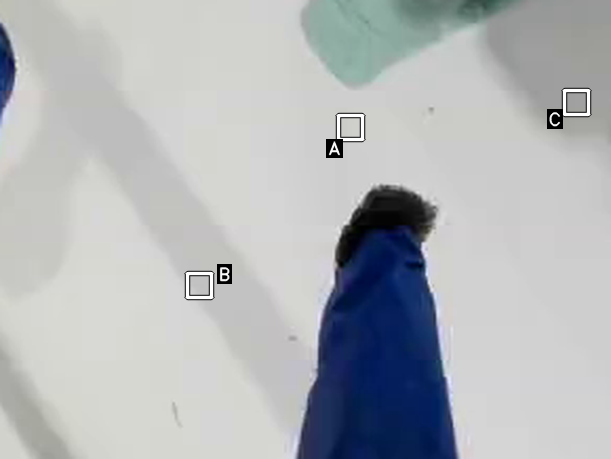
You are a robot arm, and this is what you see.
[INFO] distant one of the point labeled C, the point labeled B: the point labeled B
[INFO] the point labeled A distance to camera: 12.0 in
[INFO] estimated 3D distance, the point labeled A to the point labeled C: 2.8 in
